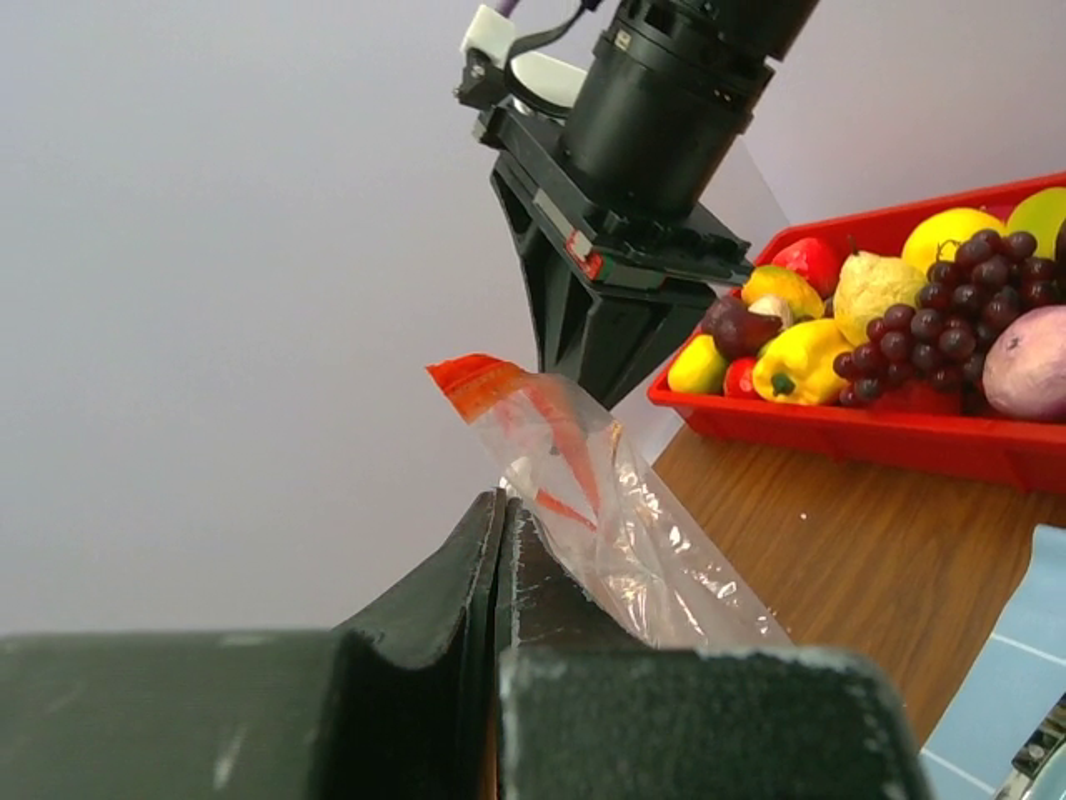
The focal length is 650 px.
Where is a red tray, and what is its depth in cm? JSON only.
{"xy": [1016, 454], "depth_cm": 40.8}
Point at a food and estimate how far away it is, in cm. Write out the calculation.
Position in the image: (1026, 359)
Opposite edges: (1024, 315), (1024, 419)
Apparent size = 419 − 315 = 104 px
Actual size ≈ 6.6 cm
Depth = focal length × actual size / apparent size = 650 × 6.6 / 104 = 41.2 cm
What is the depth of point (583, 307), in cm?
25.3
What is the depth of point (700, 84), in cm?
20.0
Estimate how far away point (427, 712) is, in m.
0.045
